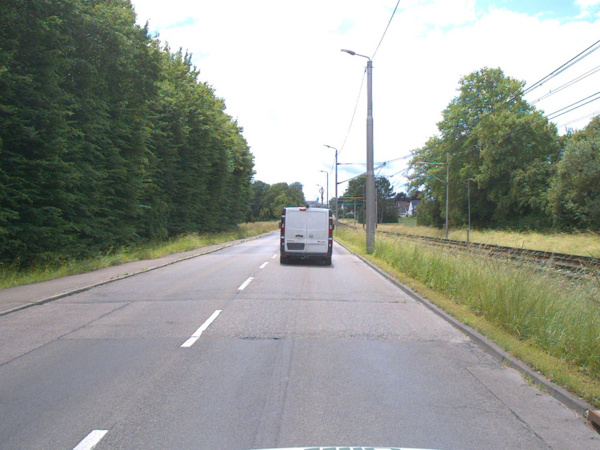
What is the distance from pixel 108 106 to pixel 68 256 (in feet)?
27.4

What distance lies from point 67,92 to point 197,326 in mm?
17728

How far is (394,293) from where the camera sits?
13.5 metres

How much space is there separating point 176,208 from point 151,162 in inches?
280

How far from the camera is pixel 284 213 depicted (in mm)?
20627

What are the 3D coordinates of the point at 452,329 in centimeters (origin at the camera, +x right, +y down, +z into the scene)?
(225, 147, 894)

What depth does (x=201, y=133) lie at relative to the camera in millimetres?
43933

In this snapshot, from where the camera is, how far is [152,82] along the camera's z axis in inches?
1212

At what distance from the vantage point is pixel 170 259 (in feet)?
84.0

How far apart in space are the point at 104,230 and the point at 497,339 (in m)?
22.7

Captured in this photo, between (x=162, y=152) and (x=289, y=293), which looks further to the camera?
(x=162, y=152)

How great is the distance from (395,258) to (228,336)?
12.7 meters

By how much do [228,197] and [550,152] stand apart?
3217 centimetres

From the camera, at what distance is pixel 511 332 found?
8.33 metres

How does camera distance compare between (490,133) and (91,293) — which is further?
(490,133)

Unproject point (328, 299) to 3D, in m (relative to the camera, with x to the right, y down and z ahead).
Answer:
(0.56, 1.41, 12.17)

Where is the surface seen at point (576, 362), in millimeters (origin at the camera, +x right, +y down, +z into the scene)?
(2953, 1403, 6435)

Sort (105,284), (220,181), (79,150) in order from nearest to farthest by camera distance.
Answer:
1. (105,284)
2. (79,150)
3. (220,181)

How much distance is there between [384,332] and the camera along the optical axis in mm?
8590

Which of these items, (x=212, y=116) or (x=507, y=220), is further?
(x=507, y=220)

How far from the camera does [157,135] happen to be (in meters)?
37.1

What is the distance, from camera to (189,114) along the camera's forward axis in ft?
147

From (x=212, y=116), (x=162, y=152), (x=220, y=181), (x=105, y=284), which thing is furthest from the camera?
(x=220, y=181)
